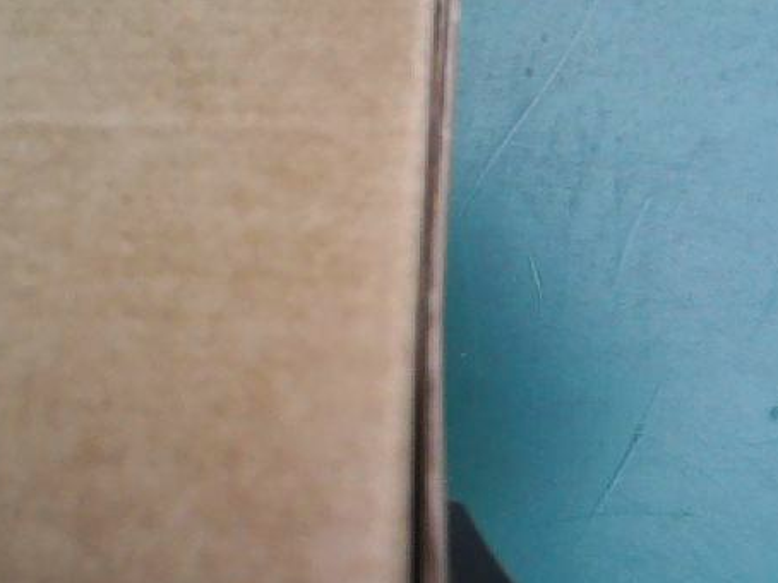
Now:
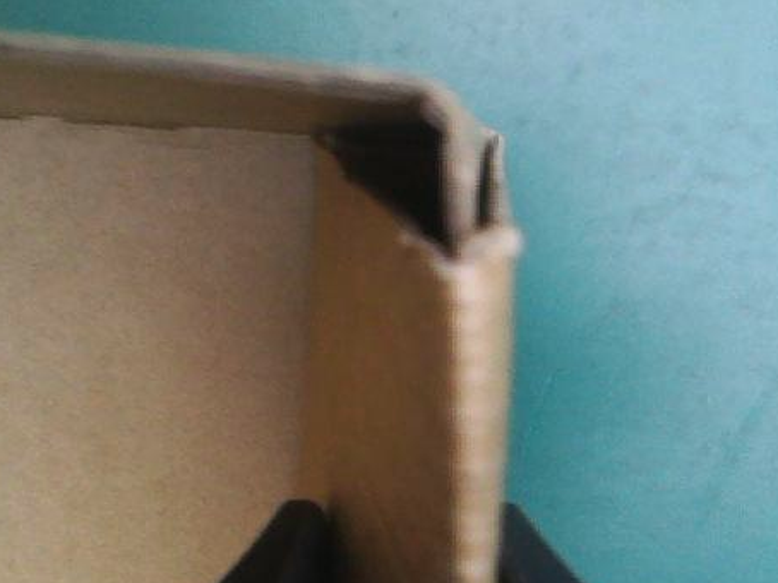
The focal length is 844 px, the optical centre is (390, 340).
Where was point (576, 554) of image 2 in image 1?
[661, 344]
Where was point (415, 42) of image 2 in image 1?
out of view
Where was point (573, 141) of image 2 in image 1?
[679, 17]
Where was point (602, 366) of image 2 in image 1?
[691, 191]
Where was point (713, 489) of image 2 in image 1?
[773, 293]
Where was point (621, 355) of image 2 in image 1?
[706, 183]
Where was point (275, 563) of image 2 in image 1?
on the gripper
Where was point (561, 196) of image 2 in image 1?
[667, 58]
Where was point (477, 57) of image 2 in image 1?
out of view
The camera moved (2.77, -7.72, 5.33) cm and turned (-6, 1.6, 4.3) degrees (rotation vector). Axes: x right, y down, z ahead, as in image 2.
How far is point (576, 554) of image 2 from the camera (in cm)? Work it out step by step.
In image 1: (661, 344)
Lens distortion: small
Corrected for the turn = (661, 344) rotated by (6, -1.6, -4.3) degrees = (633, 236)
Shift in y = 236 - 554 = -318 px
Pixels from centre = 236 - 340 = -104 px
Depth = (focal length × move down - pixels from centre × move ahead) / shift = (844 × (-7.72) - (-104) × 5.33) / (-318) = (-6515.68 - (-554.32)) / (-318) = -5961.36 / (-318) = 18.7 cm
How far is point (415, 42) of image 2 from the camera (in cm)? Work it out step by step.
In image 1: out of view, so can't triangulate
Depth ≈ 16.8 cm
